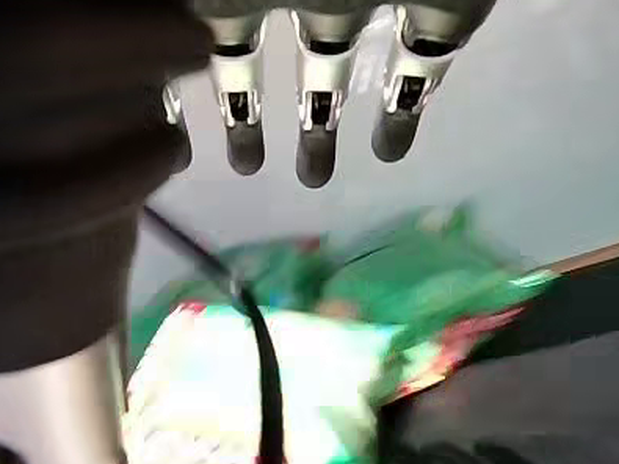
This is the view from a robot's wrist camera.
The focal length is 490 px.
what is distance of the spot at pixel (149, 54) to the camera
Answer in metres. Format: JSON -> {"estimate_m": 0.052}
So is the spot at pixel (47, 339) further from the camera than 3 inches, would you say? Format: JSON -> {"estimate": false}
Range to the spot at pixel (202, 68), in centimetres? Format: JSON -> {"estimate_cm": 6.2}
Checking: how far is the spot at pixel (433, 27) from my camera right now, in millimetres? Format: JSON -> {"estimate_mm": 118}
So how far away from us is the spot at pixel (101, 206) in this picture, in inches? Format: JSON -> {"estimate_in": 2.1}
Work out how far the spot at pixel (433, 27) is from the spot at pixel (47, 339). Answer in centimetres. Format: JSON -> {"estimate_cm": 10.2}
